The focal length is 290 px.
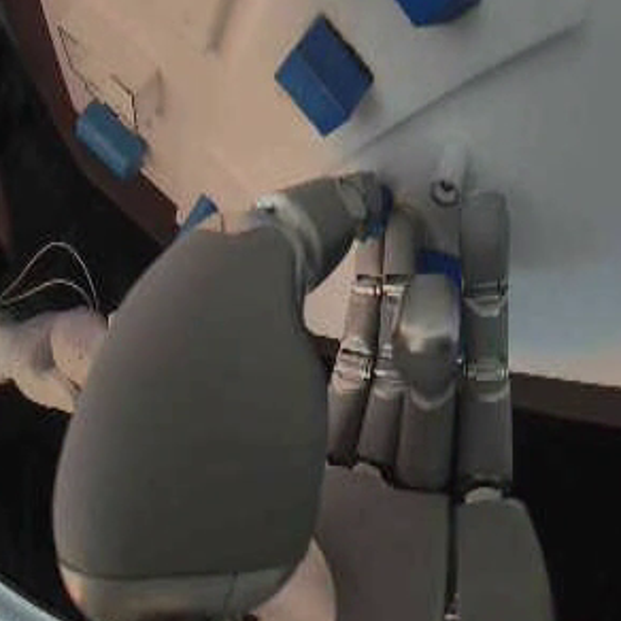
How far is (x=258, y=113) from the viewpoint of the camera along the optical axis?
11.8 centimetres

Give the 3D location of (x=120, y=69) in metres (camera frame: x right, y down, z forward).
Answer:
(-0.104, -0.106, 0.114)

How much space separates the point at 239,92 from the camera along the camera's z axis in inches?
4.45

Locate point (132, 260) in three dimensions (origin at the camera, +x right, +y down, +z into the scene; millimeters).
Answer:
(-413, -91, 585)

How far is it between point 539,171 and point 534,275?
0.045 m

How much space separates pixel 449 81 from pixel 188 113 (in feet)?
0.479

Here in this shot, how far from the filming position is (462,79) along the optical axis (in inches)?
2.38

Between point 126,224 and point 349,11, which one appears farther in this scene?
point 126,224

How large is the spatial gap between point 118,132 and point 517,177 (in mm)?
265

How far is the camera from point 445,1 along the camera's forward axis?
3.7cm

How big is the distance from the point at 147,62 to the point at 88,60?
45 millimetres

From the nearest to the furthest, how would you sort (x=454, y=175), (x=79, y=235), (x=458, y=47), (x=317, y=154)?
(x=458, y=47)
(x=454, y=175)
(x=317, y=154)
(x=79, y=235)

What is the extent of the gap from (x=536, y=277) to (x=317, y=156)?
0.345ft

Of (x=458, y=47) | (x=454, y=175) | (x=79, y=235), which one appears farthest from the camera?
(x=79, y=235)

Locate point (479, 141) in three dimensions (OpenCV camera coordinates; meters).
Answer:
(0.055, -0.042, 0.076)

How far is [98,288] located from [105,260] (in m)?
0.054

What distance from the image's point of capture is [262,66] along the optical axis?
94mm

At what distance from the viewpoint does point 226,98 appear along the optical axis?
120mm

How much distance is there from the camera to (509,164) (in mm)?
76

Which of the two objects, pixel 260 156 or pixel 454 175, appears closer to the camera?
pixel 454 175

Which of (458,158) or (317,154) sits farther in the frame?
(317,154)

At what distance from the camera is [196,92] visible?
127 millimetres

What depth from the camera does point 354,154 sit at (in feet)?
0.359
